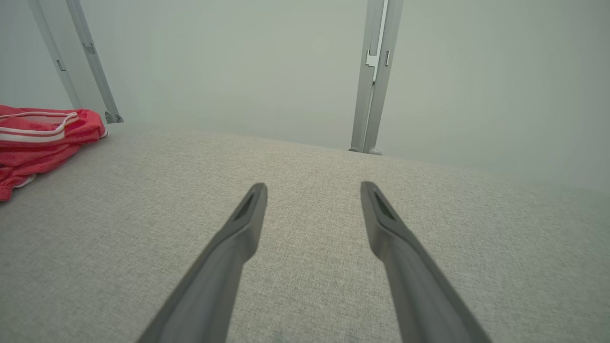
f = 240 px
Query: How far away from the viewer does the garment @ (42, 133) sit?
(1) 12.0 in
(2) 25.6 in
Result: 1
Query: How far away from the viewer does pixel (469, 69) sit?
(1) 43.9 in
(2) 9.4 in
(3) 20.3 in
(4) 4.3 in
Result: 3
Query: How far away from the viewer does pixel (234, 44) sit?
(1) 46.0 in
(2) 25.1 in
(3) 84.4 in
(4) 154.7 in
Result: 2
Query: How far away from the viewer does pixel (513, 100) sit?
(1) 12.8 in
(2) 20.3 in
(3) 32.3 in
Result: 2
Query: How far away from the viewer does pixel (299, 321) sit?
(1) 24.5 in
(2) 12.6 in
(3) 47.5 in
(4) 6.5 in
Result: 4
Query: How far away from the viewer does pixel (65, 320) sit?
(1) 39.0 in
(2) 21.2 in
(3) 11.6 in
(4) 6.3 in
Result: 4
